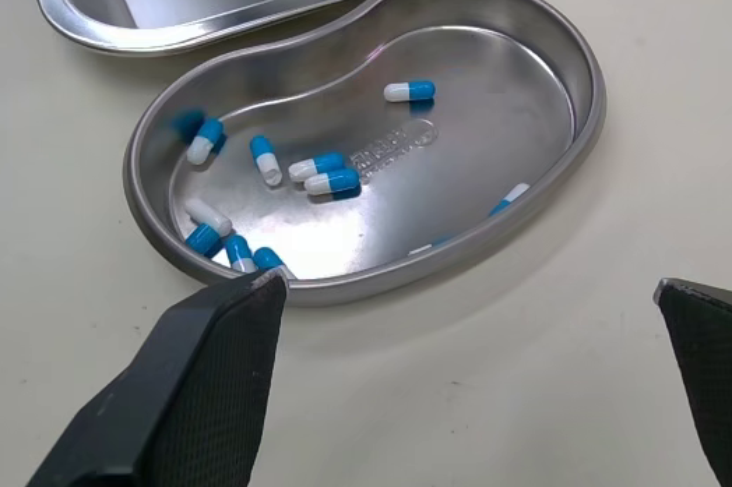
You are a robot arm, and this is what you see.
[INFO] the tray at pixel x=517, y=113 z-depth: 229 millimeters.
[INFO] estimated depth of the small blue-white capsule at pixel x=327, y=162: 203 millimeters.
[INFO] length (the tray at pixel x=517, y=113): 171 millimeters.
